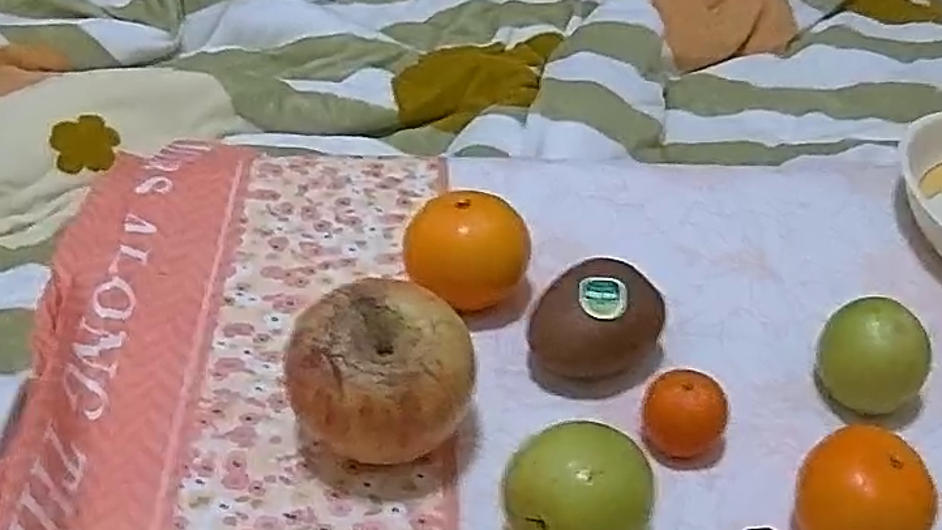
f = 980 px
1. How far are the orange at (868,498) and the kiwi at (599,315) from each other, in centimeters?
Estimated: 13.3 cm.
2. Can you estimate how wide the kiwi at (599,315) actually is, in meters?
The kiwi at (599,315): about 0.059 m.
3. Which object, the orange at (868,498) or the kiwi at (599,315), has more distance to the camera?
Farther: the kiwi
